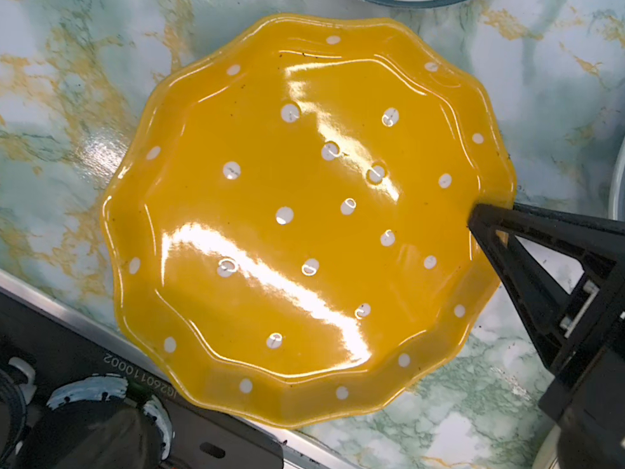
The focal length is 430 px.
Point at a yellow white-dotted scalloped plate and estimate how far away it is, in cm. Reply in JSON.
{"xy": [306, 280], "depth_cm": 23.0}
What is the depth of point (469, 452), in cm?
30.4
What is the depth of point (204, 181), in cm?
20.1
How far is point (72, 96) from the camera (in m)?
0.189
